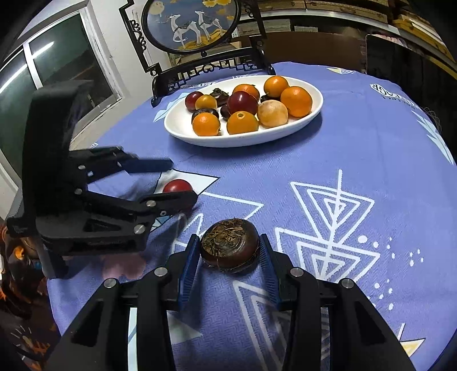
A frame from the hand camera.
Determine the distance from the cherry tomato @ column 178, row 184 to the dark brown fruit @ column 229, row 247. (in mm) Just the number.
90

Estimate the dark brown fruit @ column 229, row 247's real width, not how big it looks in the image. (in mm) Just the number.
38

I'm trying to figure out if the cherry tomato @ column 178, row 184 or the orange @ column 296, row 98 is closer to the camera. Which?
cherry tomato

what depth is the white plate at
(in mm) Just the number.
265

